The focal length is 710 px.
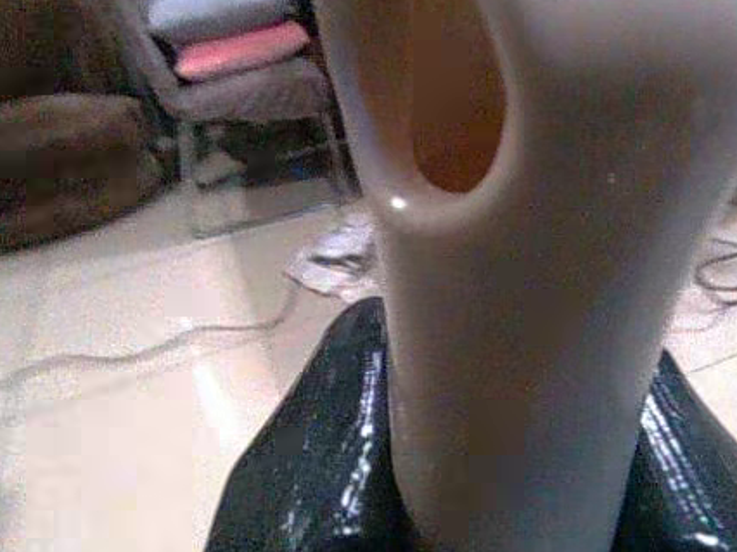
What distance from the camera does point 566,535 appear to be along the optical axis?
57mm

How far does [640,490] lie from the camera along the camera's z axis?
0.198ft

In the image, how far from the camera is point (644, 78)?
54 mm

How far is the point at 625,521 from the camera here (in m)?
0.061

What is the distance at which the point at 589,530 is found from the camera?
0.058 metres

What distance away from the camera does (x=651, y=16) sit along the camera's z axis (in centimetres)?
5.2

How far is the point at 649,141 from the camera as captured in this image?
0.188ft

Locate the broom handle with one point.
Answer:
[552, 160]
